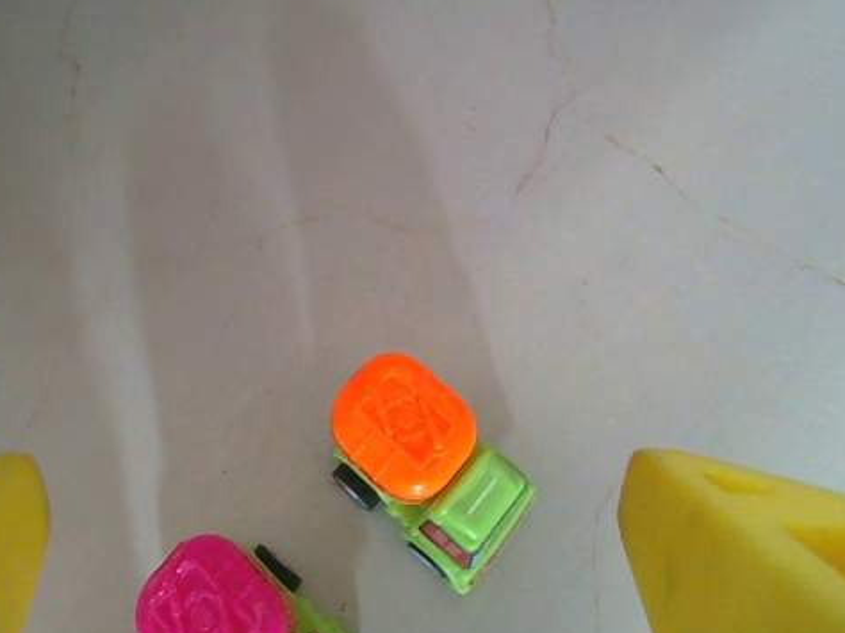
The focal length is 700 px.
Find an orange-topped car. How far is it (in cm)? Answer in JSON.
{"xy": [412, 455], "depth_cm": 14.3}
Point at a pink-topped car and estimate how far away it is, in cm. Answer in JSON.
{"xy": [218, 601], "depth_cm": 13.3}
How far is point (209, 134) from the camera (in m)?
0.221
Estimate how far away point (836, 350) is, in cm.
18.6
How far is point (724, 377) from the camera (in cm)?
18.4
